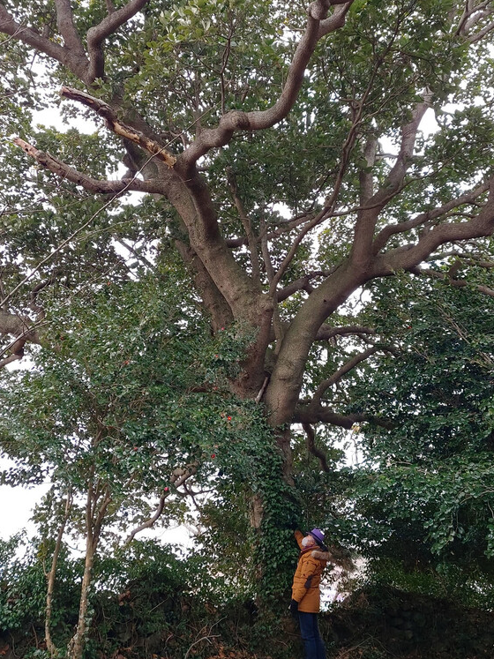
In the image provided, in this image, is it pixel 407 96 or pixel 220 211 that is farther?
pixel 220 211

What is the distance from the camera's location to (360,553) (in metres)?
8.27

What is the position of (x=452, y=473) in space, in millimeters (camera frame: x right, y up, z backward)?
(2171, -1508, -6313)

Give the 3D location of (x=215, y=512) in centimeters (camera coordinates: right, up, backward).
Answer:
(-42, -251, -844)

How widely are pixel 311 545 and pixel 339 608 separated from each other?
198 centimetres

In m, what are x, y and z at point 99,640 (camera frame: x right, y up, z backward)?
(-1.55, -3.26, -6.65)

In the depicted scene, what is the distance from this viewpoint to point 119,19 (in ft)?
24.8

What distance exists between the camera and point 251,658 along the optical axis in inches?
291

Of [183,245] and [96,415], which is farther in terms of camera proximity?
[183,245]

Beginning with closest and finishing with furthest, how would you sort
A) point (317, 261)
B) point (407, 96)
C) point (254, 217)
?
1. point (407, 96)
2. point (254, 217)
3. point (317, 261)

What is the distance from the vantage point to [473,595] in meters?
8.39

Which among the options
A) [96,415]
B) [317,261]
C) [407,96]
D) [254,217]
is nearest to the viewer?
[96,415]

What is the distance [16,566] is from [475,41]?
9.46 m

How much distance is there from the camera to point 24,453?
6.26 m

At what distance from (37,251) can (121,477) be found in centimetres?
461

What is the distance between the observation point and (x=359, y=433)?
8.31 m

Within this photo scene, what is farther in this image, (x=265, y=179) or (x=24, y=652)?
(x=265, y=179)

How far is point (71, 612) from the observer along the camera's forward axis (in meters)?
6.68

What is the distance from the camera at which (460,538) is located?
23.3ft

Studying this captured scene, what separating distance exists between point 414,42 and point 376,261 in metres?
3.20

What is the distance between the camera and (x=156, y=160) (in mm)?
8465

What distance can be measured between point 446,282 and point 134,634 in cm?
561

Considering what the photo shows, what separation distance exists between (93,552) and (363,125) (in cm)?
635
